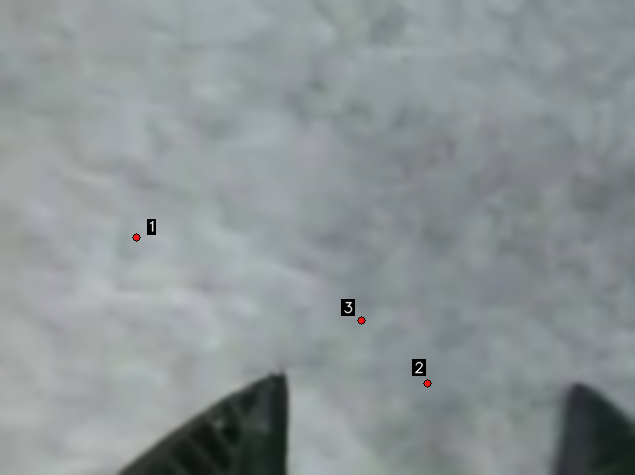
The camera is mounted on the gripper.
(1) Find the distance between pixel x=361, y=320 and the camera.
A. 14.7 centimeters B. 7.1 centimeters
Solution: A
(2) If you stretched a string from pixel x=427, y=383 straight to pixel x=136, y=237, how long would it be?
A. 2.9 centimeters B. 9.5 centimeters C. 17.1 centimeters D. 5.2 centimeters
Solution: D
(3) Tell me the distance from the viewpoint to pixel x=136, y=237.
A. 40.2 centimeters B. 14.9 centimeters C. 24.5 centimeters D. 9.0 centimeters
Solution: B
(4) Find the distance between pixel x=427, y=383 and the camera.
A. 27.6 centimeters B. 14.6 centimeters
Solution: B
